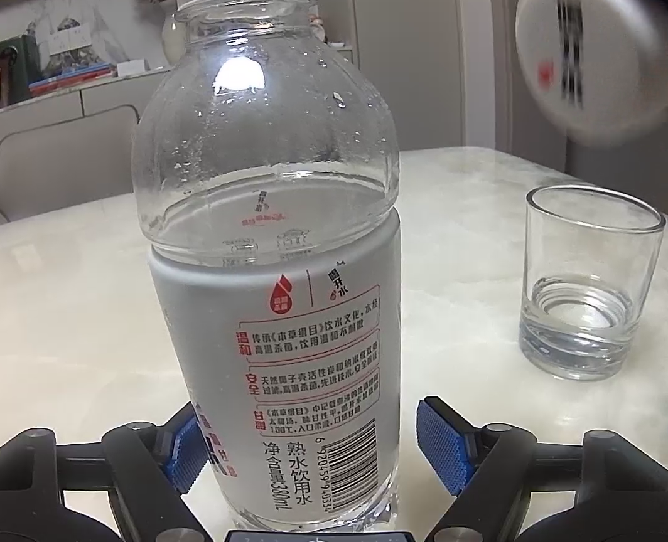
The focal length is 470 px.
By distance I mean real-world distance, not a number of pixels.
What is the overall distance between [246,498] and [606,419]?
16.5 centimetres

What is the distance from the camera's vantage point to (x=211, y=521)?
154mm

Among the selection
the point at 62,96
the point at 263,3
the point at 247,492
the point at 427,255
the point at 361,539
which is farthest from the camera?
the point at 62,96

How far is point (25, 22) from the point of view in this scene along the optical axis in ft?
4.06

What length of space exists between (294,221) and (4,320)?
349 mm

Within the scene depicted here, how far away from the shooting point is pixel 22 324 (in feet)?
1.00

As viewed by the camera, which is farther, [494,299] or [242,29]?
[494,299]

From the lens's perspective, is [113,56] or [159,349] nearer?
[159,349]

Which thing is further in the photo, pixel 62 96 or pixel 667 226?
pixel 62 96

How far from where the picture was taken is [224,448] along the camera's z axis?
0.11 metres

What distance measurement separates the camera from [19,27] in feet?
4.04

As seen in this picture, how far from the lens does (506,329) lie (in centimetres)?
26.1

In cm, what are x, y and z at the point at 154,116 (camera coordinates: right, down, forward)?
(-3.6, -3.1, 8.6)

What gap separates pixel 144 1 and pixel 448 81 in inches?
42.92

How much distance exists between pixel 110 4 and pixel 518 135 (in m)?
1.44

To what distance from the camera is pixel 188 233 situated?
0.280 feet

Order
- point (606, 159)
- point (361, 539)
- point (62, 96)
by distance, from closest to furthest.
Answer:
point (361, 539) < point (62, 96) < point (606, 159)

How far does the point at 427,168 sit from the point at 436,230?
256 mm

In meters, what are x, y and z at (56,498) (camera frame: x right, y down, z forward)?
(-0.046, 0.037, 0.062)

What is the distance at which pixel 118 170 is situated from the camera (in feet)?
3.50

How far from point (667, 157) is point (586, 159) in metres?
0.57

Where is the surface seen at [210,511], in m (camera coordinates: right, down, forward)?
(-0.047, 0.091, 0.158)

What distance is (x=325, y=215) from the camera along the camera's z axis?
84 millimetres
